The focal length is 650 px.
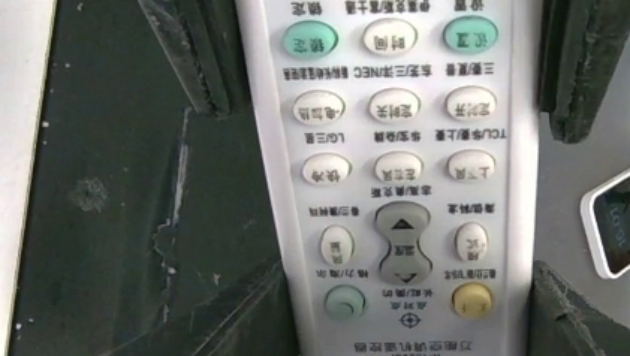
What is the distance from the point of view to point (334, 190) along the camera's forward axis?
117 millimetres

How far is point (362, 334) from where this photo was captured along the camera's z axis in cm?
13.2

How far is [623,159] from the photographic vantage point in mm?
554

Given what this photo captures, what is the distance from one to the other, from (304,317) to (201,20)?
6.3 cm

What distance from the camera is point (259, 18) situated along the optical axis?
0.104 metres

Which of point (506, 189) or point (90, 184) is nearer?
point (506, 189)

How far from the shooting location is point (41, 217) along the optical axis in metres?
0.305

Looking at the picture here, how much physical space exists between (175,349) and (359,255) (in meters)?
0.041

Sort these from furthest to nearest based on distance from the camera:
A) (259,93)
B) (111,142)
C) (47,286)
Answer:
(111,142), (47,286), (259,93)

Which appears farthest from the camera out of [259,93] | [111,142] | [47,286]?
[111,142]

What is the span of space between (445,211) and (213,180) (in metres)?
0.242

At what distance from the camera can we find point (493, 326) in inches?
4.97

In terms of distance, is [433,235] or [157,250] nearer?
[433,235]

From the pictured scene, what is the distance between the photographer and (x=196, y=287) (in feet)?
1.099

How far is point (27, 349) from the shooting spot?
0.296 metres

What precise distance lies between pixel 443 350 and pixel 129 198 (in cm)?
22.5

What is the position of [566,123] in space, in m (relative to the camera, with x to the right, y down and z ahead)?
(0.041, -0.009, 0.101)

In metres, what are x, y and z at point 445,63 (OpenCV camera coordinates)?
(0.021, -0.018, 0.103)

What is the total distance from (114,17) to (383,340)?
0.821 ft

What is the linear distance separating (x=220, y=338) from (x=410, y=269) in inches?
1.58

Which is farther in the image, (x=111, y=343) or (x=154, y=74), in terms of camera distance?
(x=154, y=74)

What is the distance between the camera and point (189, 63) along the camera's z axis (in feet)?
0.340

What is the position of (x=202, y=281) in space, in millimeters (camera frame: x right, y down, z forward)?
(-54, 52, 337)
